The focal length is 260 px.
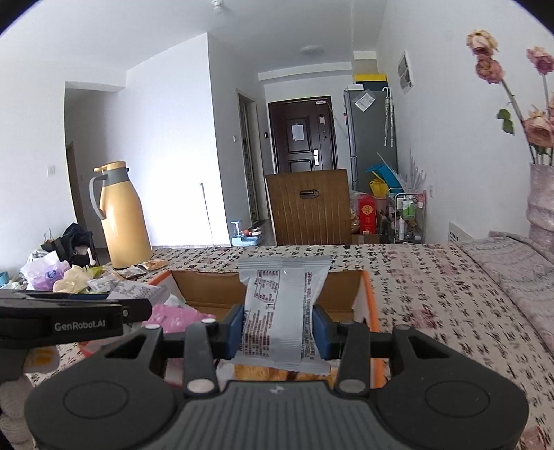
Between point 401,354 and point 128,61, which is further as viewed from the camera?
point 128,61

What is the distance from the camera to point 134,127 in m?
2.701

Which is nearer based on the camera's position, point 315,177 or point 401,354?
point 401,354

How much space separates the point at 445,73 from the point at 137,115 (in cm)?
331.2

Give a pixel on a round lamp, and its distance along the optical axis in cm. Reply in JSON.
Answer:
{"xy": [311, 50], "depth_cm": 296.4}

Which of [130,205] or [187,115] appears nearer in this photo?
[130,205]

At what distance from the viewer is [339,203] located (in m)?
1.177

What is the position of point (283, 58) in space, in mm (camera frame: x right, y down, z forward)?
(80, -3041, 3260)

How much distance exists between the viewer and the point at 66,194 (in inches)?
78.34

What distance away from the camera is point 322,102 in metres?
4.067

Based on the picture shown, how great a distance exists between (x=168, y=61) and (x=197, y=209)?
197.8cm

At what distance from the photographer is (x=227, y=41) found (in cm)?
246.7

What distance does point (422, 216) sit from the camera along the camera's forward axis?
5.896ft

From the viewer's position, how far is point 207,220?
2.931m

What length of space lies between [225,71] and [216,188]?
160.1 cm

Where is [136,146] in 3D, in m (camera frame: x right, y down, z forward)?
(-1.838, -1.345, 2.787)

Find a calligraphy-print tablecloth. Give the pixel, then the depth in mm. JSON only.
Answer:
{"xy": [432, 287], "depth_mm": 399}

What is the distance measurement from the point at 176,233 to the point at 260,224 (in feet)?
4.300

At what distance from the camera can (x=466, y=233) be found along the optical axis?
1055 millimetres
